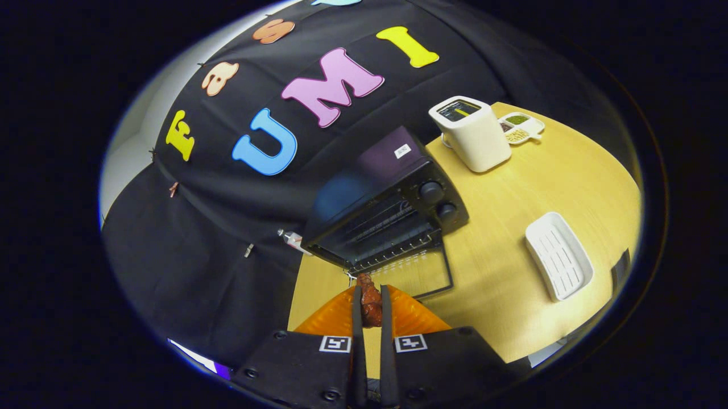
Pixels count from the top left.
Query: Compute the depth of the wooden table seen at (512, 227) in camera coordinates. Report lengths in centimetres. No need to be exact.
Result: About 27 centimetres.
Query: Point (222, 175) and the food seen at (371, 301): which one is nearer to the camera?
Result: The nearer one is the food seen at (371, 301).
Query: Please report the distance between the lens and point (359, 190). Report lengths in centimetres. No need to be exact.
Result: Point (359, 190) sits about 34 centimetres away.
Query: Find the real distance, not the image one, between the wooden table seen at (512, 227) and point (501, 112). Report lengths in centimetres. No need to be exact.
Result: I'd say 51 centimetres.
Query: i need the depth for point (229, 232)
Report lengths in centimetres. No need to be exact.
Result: Approximately 85 centimetres.
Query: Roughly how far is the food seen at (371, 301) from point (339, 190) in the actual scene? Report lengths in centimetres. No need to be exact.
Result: They're about 34 centimetres apart.
